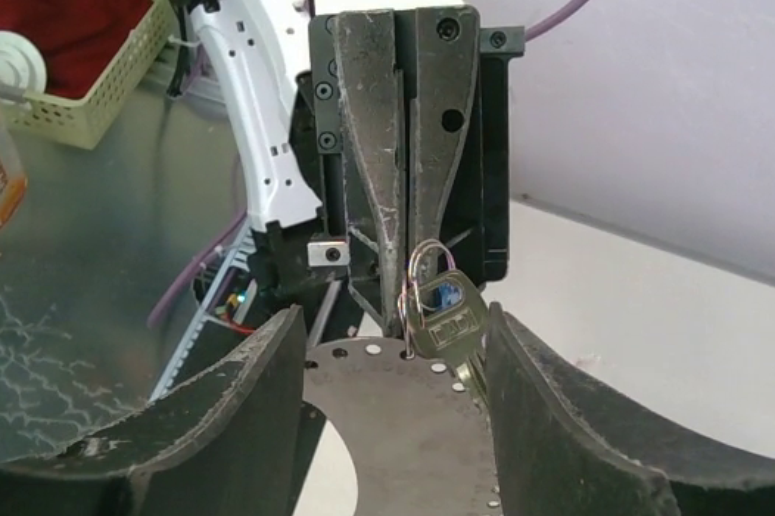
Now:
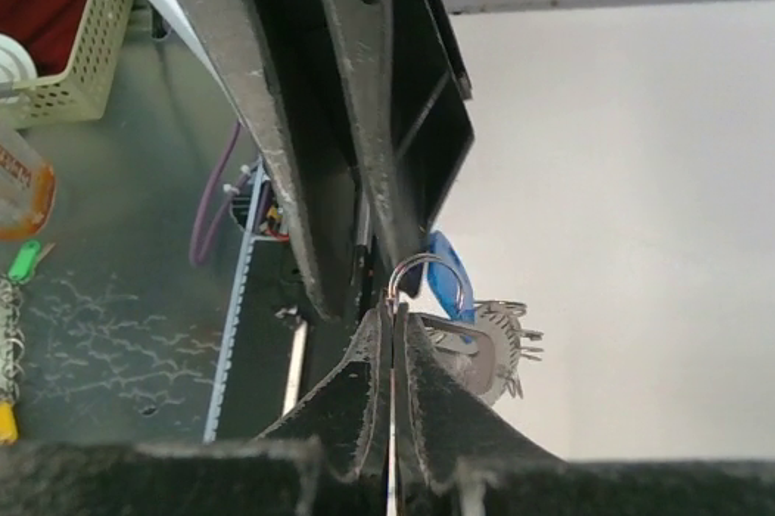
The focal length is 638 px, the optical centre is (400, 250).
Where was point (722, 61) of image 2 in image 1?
[648, 298]
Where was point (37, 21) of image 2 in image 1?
[64, 38]
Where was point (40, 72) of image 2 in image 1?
[50, 88]
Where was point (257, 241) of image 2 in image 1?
[209, 321]
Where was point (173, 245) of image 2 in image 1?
[124, 297]
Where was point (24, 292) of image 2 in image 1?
out of view
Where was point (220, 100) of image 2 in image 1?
[213, 176]
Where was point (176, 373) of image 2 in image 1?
[86, 427]
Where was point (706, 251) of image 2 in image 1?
hidden
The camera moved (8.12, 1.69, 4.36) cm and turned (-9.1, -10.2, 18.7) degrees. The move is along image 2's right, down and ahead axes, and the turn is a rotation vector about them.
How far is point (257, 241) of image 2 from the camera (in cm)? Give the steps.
Same point in image 1: (209, 321)
Lens distortion: small
Without the rotation = (209, 321) rotated by (9.1, 10.2, -18.7) degrees = (342, 257)
Parallax in x = 342 - 257 = 85 px
Pixels from centre = 342 - 400 = -58 px
Depth = (focal length · move right - pixels from centre · move ahead) / parallax = (638 · 8.12 - (-58) · 4.36) / 85 = (5180.56 - (-252.88)) / 85 = 5433.44 / 85 = 63.9 cm
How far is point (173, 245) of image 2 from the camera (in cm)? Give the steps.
Same point in image 1: (124, 297)
Lens distortion: small
Without the rotation = (124, 297) rotated by (9.1, 10.2, -18.7) degrees = (262, 260)
Parallax in x = 262 - 173 = 89 px
Pixels from centre = 262 - 400 = -138 px
Depth = (focal length · move right - pixels from centre · move ahead) / parallax = (638 · 8.12 - (-138) · 4.36) / 89 = (5180.56 - (-601.68)) / 89 = 5782.24 / 89 = 65.0 cm
